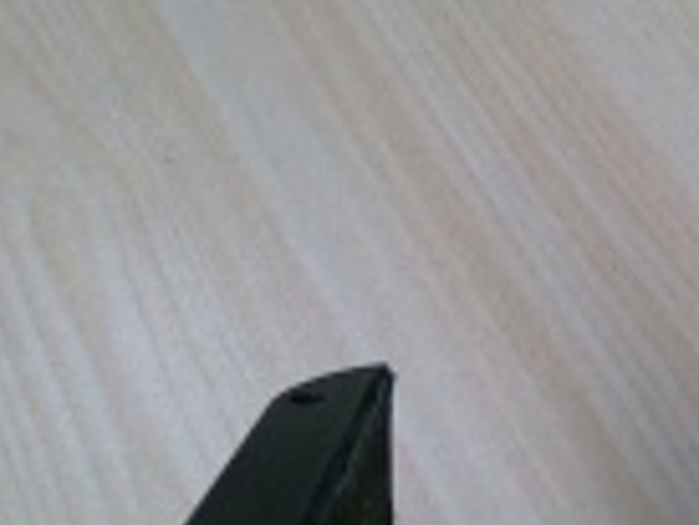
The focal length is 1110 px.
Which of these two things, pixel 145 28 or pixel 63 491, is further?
pixel 145 28

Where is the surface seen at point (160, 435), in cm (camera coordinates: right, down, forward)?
(-3.0, 2.8, 18.5)

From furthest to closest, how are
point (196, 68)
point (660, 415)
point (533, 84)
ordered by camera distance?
point (196, 68)
point (533, 84)
point (660, 415)

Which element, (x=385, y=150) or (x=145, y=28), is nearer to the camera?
(x=385, y=150)

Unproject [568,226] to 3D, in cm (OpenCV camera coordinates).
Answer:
(3.4, -0.6, 17.1)

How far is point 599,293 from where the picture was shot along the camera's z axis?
16.5 cm

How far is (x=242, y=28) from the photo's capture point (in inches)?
8.22

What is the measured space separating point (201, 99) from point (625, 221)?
0.081 metres

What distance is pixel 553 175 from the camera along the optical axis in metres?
0.175

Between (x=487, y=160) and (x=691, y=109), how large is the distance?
3.3 cm

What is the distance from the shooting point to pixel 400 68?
19.3cm

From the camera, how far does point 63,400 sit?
0.637 feet

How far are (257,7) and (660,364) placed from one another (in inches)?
3.94

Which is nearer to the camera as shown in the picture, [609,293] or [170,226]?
[609,293]

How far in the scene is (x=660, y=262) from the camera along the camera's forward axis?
0.163 meters

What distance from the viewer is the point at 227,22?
211 mm

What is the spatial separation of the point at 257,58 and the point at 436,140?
0.128 feet

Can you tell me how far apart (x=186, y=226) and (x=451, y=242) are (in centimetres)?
4.8

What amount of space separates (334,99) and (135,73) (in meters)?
0.041

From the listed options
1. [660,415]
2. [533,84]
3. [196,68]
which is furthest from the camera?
[196,68]

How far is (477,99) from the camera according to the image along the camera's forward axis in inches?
7.31

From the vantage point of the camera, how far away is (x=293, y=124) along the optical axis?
19.7cm

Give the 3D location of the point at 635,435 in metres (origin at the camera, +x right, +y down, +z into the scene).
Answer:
(0.041, 0.025, 0.155)
